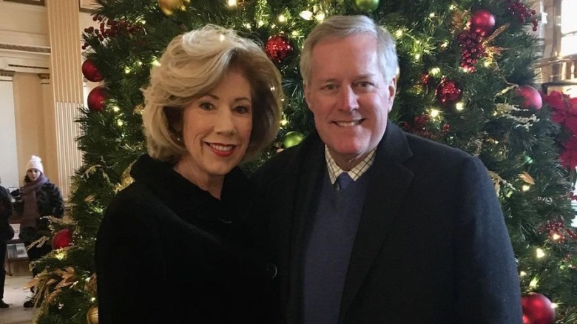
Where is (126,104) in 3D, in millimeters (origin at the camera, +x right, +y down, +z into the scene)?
(-650, -230, 1894)

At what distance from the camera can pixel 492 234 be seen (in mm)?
1075

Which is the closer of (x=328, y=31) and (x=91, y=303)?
(x=328, y=31)

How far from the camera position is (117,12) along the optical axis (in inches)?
80.1

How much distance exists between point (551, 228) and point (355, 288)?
3.97 ft

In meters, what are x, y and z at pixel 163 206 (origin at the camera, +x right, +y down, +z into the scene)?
(-0.30, 0.11, 1.14)

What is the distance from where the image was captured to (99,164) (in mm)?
2178

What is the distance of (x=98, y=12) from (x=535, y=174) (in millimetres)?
2024

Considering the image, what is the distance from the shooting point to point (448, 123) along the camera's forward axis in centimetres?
179

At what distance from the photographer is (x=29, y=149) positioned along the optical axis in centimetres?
712

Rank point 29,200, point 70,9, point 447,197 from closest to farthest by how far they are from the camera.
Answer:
point 447,197, point 29,200, point 70,9

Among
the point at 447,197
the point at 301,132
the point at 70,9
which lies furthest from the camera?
the point at 70,9

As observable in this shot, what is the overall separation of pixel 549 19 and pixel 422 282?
729 centimetres

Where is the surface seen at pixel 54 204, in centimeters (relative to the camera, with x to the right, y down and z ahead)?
(-237, 43, 480)

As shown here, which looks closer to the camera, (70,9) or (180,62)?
(180,62)

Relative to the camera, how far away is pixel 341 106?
1189mm

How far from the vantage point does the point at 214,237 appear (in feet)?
3.94

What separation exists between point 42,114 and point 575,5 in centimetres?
813

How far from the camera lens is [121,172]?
1.91 meters

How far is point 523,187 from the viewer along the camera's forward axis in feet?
6.04

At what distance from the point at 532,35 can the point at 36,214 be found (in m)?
4.84

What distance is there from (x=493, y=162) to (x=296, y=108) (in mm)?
786

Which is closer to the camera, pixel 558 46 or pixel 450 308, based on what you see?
pixel 450 308
